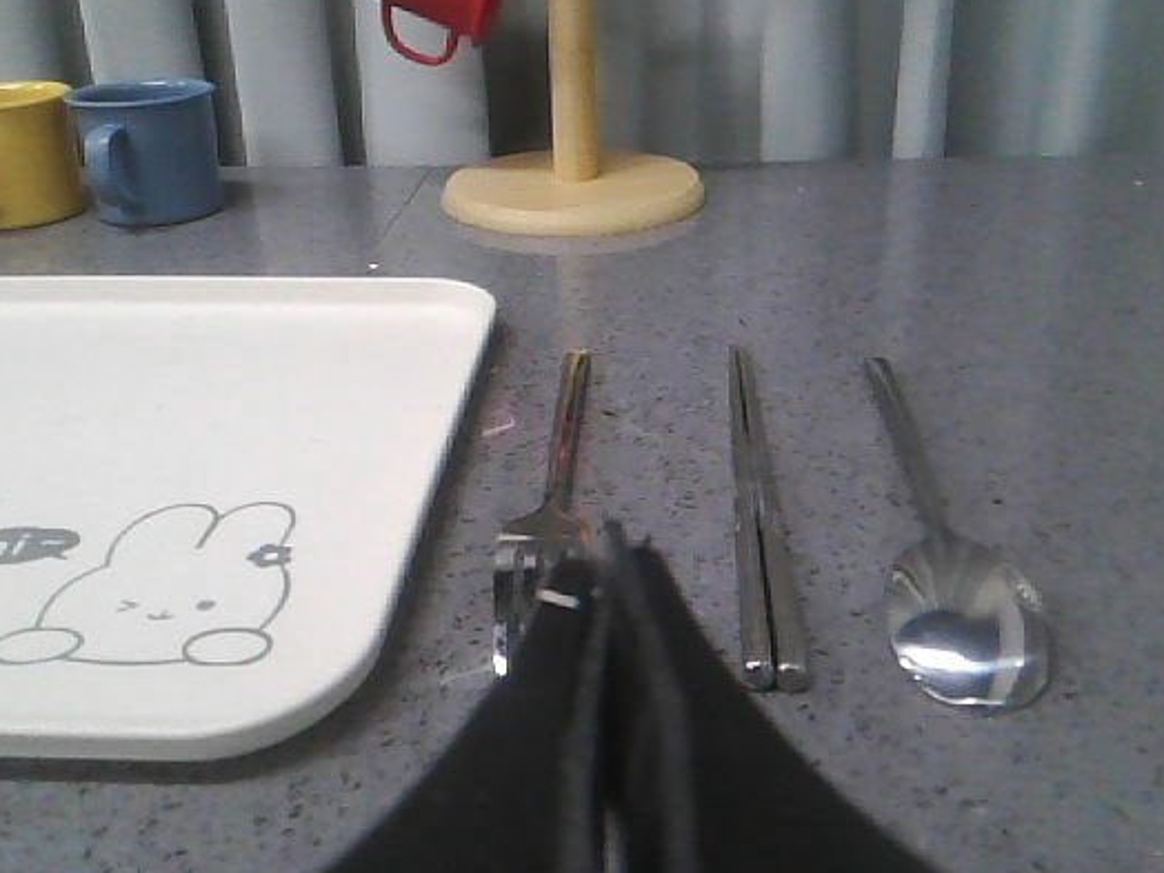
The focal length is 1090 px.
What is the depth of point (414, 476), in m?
0.332
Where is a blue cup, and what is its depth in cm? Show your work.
Position in the image: (149, 129)
Edges: (85, 157), (216, 147)
Size in pixels = sqrt((216 - 85)^2 + (157 - 147)^2) = 131 px
Physical size ≈ 7.0 cm
Depth = focal length * physical size / size in pixels = 1090 * 7.0 / 131 = 58.2 cm
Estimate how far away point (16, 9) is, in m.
0.687
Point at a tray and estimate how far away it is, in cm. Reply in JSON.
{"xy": [161, 485], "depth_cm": 33.1}
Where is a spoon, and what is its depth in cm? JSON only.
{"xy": [969, 636], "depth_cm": 26.0}
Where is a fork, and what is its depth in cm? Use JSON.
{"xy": [536, 540], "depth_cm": 29.2}
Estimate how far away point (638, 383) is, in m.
0.397
